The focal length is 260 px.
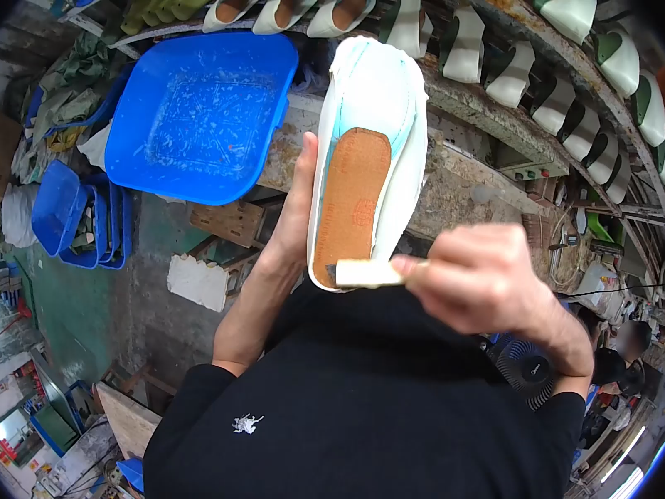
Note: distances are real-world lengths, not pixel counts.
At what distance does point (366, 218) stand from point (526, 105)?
558mm

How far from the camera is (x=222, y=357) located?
13.47 inches

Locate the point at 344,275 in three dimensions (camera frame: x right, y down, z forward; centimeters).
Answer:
(1.0, 2.2, 21.2)

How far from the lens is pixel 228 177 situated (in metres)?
0.705

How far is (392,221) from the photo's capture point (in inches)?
8.78

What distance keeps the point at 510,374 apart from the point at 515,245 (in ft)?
2.680

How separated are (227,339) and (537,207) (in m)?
1.090

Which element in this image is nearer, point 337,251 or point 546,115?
point 337,251

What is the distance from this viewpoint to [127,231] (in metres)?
1.320

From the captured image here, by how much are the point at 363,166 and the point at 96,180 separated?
2.046 meters

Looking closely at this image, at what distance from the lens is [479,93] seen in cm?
43.5

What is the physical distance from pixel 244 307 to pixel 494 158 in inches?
34.85

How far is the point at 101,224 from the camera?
3.463ft

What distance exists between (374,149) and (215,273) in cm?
101.2

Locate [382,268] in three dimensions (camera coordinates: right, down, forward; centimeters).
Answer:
(4.2, 1.6, 21.5)

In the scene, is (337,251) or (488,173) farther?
(488,173)

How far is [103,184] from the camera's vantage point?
3.905 ft

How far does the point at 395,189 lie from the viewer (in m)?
0.223

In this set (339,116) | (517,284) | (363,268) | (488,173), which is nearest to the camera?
(517,284)

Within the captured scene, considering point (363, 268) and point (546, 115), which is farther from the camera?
point (546, 115)

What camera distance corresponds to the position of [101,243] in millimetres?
1059

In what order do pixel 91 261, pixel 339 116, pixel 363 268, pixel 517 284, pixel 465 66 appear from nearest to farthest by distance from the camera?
pixel 517 284
pixel 339 116
pixel 363 268
pixel 465 66
pixel 91 261

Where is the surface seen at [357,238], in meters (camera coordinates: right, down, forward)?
(0.021, -0.009, 0.223)
